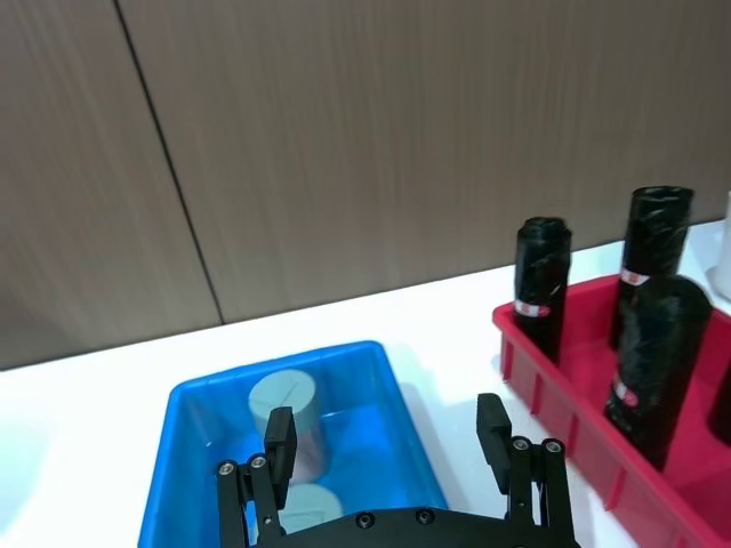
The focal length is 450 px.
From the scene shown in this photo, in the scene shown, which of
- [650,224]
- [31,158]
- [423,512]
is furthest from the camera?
[31,158]

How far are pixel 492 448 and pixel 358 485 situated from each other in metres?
0.216

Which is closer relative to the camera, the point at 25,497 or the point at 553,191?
the point at 25,497

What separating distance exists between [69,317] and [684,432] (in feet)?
2.009

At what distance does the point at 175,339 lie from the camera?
0.537 m

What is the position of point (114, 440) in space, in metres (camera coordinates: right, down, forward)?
(-0.232, 0.159, 0.410)

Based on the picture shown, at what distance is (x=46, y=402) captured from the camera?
1.506 feet

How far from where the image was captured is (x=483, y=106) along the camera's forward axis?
0.507 m

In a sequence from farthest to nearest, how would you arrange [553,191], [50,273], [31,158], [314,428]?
1. [553,191]
2. [50,273]
3. [31,158]
4. [314,428]

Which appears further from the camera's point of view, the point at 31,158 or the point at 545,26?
the point at 545,26

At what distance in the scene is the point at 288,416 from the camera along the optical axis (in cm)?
17.5

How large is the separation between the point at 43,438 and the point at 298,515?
0.321 m

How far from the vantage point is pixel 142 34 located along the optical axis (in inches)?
15.85

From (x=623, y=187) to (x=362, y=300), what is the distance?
383mm

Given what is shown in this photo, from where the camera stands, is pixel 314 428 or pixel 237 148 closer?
pixel 314 428

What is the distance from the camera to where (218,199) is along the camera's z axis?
19.07 inches

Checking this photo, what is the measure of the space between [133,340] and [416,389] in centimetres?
34.3

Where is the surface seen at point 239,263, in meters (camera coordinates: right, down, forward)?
(-0.149, -0.005, 0.522)

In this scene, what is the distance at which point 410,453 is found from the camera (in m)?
0.293

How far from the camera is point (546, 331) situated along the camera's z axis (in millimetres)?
376

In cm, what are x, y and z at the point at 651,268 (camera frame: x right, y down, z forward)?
(24.3, 0.1, 38.2)

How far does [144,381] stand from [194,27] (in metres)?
0.357

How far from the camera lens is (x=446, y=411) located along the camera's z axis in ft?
1.326
